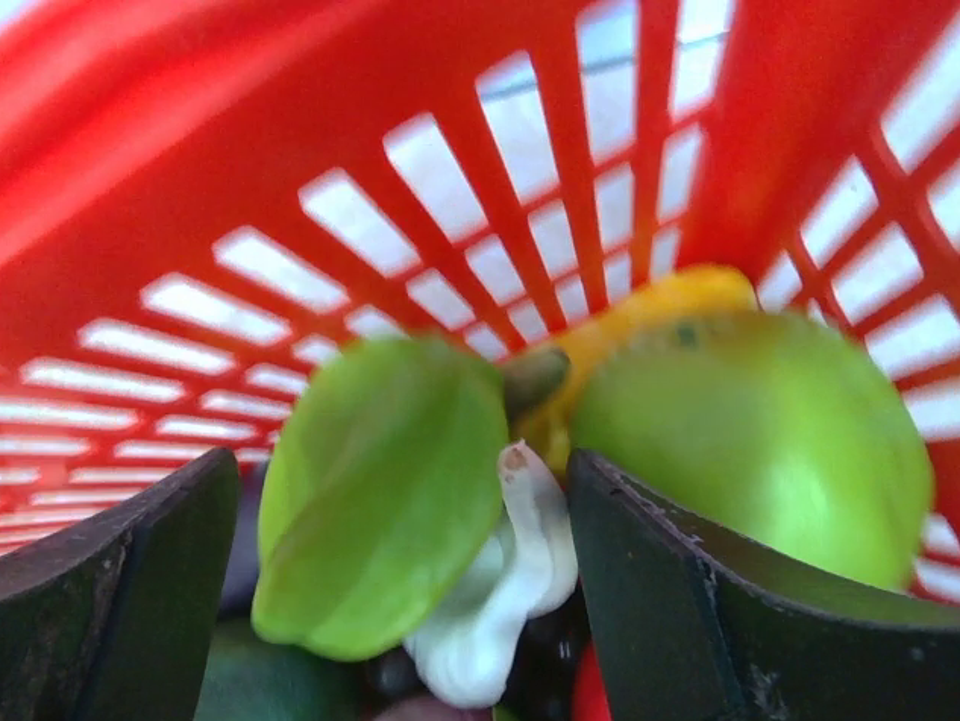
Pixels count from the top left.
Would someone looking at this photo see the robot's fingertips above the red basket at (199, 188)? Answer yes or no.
No.
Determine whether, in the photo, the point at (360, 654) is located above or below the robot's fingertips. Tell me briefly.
The point at (360, 654) appears below the robot's fingertips in the photo.
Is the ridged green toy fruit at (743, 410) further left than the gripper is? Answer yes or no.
no
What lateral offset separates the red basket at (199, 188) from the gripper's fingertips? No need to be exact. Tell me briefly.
3 cm left to line up with the red basket.
